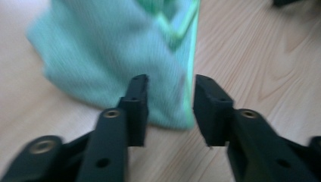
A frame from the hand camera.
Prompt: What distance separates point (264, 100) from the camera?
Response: roughly 148 mm

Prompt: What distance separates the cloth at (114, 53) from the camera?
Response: roughly 120 mm

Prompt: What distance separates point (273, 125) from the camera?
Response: roughly 139 mm

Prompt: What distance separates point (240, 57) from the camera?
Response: roughly 164 mm

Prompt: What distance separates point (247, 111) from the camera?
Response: roughly 75 mm

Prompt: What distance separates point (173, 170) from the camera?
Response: roughly 116 mm

